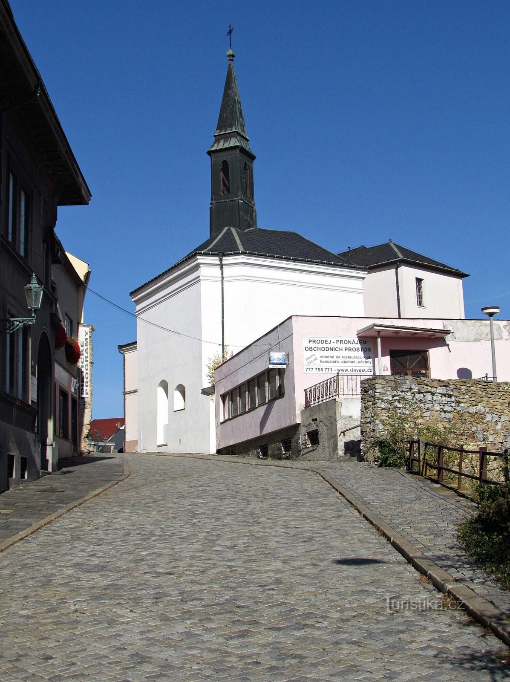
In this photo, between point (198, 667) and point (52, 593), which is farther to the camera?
point (52, 593)

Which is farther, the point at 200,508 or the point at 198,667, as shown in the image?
the point at 200,508

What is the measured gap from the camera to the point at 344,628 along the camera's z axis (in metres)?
7.43

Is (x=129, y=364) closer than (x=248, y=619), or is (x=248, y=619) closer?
(x=248, y=619)

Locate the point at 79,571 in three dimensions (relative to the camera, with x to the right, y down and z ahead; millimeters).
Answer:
(-1996, 2612, 9914)

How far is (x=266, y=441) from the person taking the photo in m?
30.7

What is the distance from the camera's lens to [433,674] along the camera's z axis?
6.26 m

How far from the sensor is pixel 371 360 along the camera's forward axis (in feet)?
97.6

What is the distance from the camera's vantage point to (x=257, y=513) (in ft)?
45.6

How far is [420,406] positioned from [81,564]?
559 inches

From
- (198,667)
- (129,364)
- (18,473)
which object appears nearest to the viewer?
(198,667)

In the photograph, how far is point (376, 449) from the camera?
71.4 feet

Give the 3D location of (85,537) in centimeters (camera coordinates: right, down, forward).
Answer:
(-235, 272, 1208)

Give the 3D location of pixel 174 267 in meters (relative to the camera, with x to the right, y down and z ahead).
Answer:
(-4.15, -3.79, 44.81)

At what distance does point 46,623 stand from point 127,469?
16627 mm

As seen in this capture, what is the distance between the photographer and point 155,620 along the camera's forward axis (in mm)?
7750

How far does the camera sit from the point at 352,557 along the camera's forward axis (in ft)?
33.6

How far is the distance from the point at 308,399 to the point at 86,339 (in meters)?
11.4

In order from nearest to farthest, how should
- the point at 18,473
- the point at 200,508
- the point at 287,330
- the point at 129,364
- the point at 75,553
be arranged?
1. the point at 75,553
2. the point at 200,508
3. the point at 18,473
4. the point at 287,330
5. the point at 129,364

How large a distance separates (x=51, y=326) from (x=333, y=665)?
18.4 meters

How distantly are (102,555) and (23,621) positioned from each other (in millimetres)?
2950

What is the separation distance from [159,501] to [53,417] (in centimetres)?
812

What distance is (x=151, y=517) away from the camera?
13.8 metres
